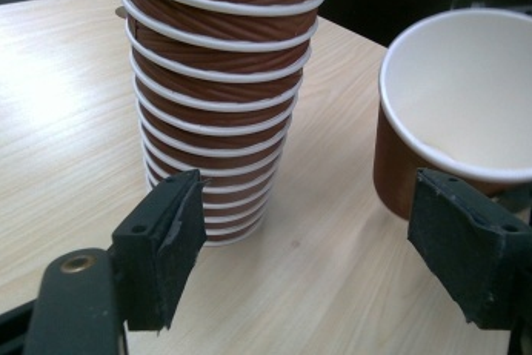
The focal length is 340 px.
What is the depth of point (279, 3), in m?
0.12
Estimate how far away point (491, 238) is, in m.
0.07
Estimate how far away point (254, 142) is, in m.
0.17
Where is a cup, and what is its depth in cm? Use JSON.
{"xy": [491, 77], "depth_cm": 17.2}
